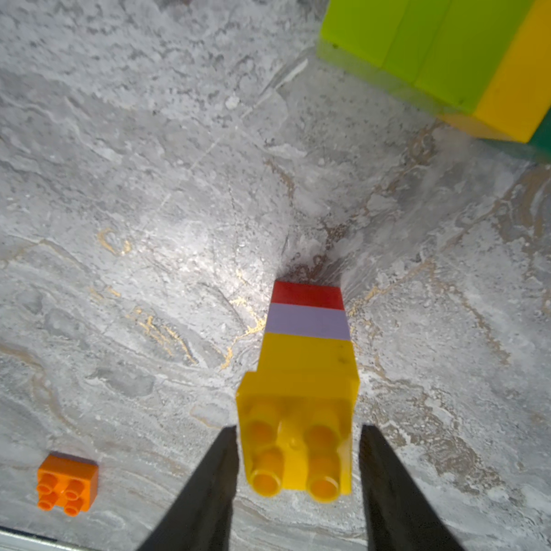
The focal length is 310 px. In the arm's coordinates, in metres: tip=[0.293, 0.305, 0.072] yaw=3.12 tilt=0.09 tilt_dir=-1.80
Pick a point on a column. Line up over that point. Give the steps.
Column: pixel (306, 343)
Spot straight below the gripper: (304, 445)
Offset right in the image ≈ 0.002 m
Offset up in the image ≈ 0.022 m
Image right, in the arm's axes = (cos(yaw), sin(yaw)) = (cos(3.12), sin(3.12)) = (-1.000, 0.022)
Image up, in the arm's axes = (-sin(yaw), cos(yaw)) = (-0.022, -1.000)
Move = offset right · image right + offset up · image up = 0.002 · (-1.000, 0.022) + 0.022 · (-0.022, -1.000) = (-0.002, -0.022) m
Goal = tip + move = (0.293, 0.305) + (-0.002, -0.022) = (0.291, 0.283) m
Length of the move = √((-0.002)² + (-0.022)²) = 0.022 m
Lined up to begin with (within 0.02 m)? 0.022 ≥ 0.02, so no
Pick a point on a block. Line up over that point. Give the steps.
Block: pixel (494, 62)
Spot straight below the gripper: (304, 445)
Offset right in the image ≈ 0.052 m
Offset up in the image ≈ 0.101 m
Image right, in the arm's axes = (cos(yaw), sin(yaw)) = (cos(3.12), sin(3.12)) = (-1.000, 0.022)
Image up, in the arm's axes = (-sin(yaw), cos(yaw)) = (-0.022, -1.000)
Move = offset right · image right + offset up · image up = 0.052 · (-1.000, 0.022) + 0.101 · (-0.022, -1.000) = (-0.054, -0.100) m
Goal = tip + move = (0.293, 0.305) + (-0.054, -0.100) = (0.239, 0.205) m
Length of the move = √((-0.054)² + (-0.100)²) = 0.114 m
Lined up to begin with (within 0.02 m)? 0.114 ≥ 0.02, so no
